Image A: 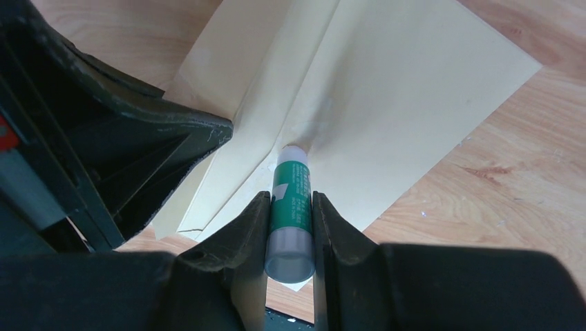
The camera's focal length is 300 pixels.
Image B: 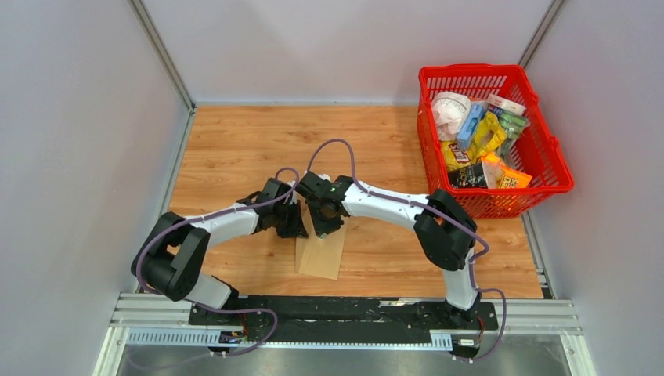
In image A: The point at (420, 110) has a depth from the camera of 15.1 cm.
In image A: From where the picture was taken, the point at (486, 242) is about 19.1 cm away.
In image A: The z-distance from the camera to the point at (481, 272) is 3.2 cm.
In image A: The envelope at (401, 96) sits 14.9 cm from the camera.
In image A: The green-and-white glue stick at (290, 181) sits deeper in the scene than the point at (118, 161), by 2.9 cm.
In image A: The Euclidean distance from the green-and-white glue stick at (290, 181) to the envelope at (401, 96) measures 7.0 cm.
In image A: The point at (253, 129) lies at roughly 17.3 cm from the camera.
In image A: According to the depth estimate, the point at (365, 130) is 16.2 cm from the camera.
